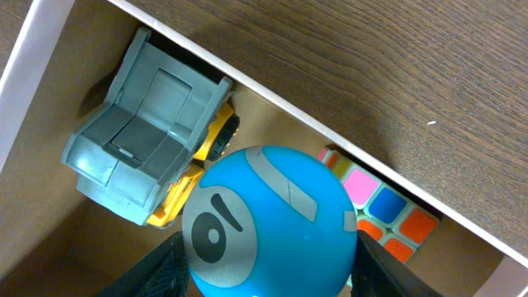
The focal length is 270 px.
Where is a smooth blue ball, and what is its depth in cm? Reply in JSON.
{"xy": [272, 205], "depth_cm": 7.4}
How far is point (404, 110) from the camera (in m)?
0.18
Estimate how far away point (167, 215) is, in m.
0.16
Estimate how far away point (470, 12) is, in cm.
17.2
